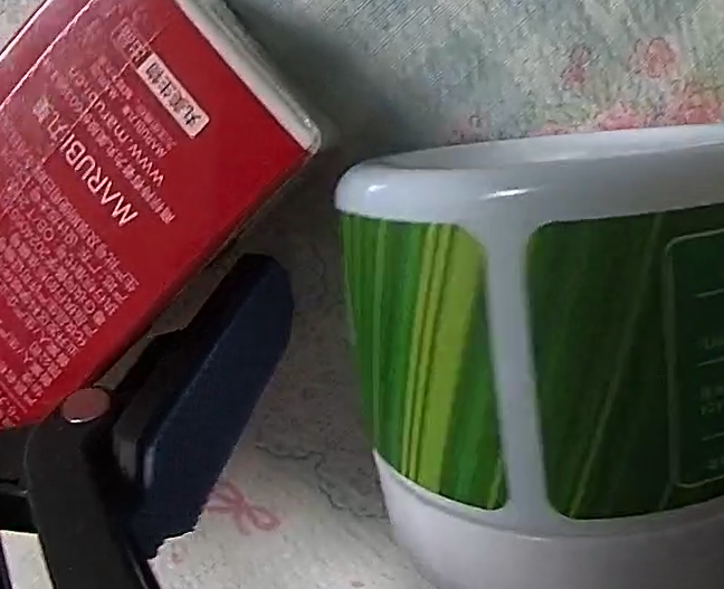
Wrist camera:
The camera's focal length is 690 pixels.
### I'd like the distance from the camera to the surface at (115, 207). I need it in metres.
0.073 metres.

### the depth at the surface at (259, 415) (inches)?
4.7 inches.

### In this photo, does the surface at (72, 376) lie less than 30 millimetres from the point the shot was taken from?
Nope.

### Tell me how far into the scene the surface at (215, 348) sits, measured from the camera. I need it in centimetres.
9.1 centimetres.

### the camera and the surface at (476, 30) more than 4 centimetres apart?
Yep.

